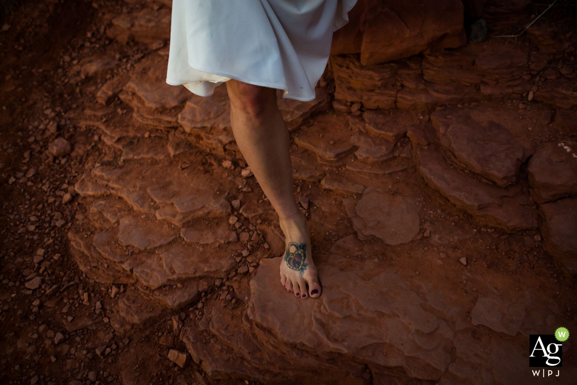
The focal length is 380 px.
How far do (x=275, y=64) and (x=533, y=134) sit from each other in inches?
59.5

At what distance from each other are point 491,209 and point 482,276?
0.33 metres

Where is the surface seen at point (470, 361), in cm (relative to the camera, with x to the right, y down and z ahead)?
(72, 67, 152)

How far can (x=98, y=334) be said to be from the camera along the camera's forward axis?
1950mm

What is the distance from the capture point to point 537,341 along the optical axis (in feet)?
4.99

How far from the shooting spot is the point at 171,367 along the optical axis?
1.84m

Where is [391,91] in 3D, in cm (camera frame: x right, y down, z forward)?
(60, -59, 223)

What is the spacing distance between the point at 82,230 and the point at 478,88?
2438 millimetres

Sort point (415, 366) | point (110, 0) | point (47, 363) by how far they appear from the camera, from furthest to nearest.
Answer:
point (110, 0) → point (47, 363) → point (415, 366)

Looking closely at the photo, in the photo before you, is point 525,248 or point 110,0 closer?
point 525,248

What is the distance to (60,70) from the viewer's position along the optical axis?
9.36 feet

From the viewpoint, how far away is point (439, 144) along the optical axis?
6.85 feet

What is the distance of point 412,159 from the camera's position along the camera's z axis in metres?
2.12

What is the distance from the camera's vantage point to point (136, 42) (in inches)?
116

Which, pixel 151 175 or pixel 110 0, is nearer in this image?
pixel 151 175

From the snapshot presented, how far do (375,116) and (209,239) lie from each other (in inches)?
46.6

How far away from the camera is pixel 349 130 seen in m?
2.27

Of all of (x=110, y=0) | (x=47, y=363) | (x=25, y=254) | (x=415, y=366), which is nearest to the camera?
(x=415, y=366)

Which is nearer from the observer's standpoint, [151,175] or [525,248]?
[525,248]

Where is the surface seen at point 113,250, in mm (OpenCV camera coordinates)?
(-973, 320, 2119)

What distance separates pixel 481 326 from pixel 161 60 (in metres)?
2.57

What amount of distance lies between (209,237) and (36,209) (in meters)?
1.18

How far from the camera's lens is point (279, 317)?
174 centimetres
